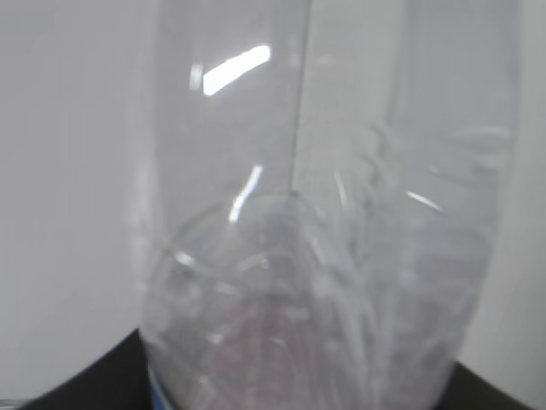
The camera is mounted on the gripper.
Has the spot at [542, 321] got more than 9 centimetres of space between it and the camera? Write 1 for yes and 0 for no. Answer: 1
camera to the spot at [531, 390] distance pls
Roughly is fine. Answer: Approximately 23 centimetres.
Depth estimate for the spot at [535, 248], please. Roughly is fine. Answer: Approximately 23 centimetres.
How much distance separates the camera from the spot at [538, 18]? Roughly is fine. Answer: Approximately 23 centimetres.
